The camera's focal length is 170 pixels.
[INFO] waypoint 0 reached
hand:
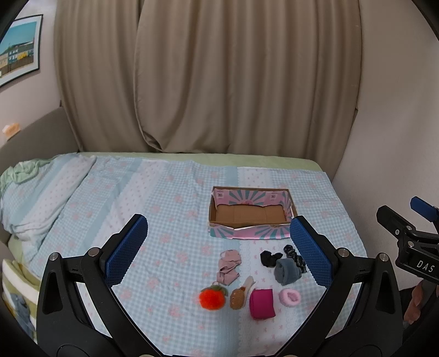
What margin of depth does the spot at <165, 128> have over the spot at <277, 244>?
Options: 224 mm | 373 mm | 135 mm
373 mm
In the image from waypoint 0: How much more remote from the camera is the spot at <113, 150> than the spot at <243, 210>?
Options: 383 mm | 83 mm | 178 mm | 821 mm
383 mm
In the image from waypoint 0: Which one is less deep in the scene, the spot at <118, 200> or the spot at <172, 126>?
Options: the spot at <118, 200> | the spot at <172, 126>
the spot at <118, 200>
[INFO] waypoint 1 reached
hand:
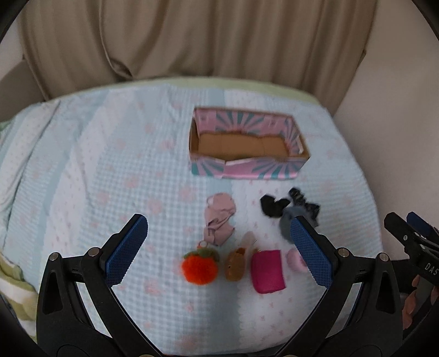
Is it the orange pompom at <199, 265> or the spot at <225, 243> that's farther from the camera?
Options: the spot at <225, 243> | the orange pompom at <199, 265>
the spot at <225, 243>
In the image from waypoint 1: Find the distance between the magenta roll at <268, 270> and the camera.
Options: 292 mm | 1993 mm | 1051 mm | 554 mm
292 mm
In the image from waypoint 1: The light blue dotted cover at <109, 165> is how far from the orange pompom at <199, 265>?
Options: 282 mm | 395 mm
395 mm
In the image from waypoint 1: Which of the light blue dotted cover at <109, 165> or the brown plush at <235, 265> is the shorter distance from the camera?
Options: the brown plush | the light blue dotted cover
the brown plush
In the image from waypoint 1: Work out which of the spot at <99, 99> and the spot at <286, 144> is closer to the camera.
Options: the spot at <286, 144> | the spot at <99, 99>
the spot at <286, 144>
